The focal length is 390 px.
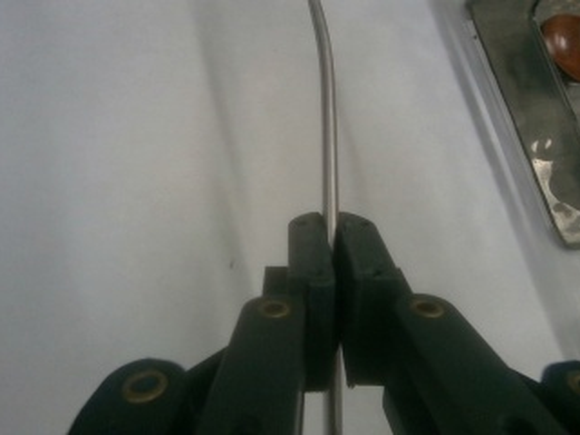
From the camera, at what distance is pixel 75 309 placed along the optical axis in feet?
0.426

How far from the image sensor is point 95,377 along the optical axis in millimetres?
127

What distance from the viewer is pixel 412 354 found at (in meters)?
0.063

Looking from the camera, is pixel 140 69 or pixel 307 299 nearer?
pixel 307 299

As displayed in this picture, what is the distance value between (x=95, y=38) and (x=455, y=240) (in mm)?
175

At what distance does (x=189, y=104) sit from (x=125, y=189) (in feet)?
0.142

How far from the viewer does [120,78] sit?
0.503 feet

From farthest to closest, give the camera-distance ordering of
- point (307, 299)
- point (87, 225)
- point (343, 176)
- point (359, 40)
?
point (359, 40) → point (343, 176) → point (87, 225) → point (307, 299)

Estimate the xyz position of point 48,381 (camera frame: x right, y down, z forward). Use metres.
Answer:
(-0.076, 0.052, 0.123)

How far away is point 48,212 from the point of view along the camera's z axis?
0.134 m

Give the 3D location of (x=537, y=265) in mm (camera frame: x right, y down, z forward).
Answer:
(121, 23, 190)

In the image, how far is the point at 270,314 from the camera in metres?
0.070

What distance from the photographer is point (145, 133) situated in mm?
151

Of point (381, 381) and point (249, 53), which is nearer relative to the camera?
point (381, 381)

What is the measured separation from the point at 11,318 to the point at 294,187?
0.353 feet

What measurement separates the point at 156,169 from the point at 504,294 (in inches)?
6.37

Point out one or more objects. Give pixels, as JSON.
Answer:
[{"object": "thin handle", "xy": [327, 109]}]

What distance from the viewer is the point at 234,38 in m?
0.172
